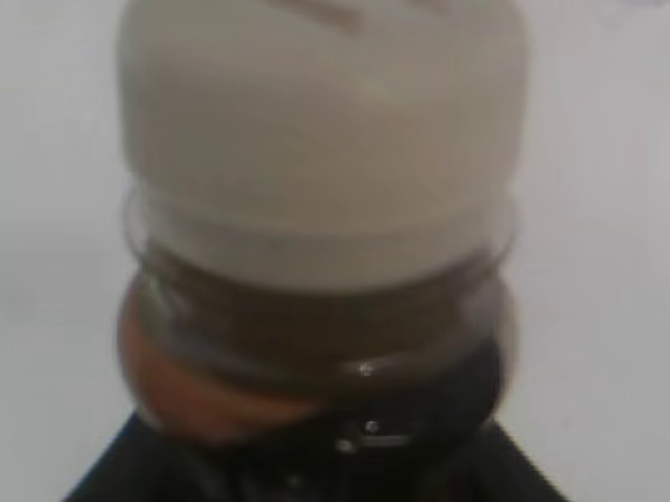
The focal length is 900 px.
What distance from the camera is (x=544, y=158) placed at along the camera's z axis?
226 millimetres

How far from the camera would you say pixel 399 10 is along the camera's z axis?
216mm

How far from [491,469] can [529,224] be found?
0.140 meters

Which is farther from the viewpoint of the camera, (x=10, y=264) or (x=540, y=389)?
(x=540, y=389)

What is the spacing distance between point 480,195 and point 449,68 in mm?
34

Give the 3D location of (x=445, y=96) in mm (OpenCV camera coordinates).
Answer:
(27, -38, 223)

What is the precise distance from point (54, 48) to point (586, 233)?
0.139 m

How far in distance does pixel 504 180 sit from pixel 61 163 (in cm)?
11.0

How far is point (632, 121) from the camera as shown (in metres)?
0.225

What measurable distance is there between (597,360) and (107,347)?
0.129m

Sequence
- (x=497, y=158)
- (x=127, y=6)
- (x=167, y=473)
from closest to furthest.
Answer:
(x=167, y=473)
(x=127, y=6)
(x=497, y=158)

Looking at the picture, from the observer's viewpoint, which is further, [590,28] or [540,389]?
[540,389]

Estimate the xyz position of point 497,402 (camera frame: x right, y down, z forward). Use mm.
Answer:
(42, 40, 239)

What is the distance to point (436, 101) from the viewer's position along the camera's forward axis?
22.4 centimetres

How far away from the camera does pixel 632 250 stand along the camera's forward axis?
23.5 centimetres

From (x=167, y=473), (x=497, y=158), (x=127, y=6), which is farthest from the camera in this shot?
(x=497, y=158)

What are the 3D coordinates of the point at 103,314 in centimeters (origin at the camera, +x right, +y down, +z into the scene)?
(-5.9, 1.6, 22.7)

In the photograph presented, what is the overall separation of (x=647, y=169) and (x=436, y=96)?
0.184 feet

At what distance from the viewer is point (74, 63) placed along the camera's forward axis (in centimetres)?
20.8

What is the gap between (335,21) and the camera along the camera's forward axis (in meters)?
0.217

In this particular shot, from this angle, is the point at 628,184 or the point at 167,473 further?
the point at 628,184

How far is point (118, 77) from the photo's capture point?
0.692ft

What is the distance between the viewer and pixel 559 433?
248 mm
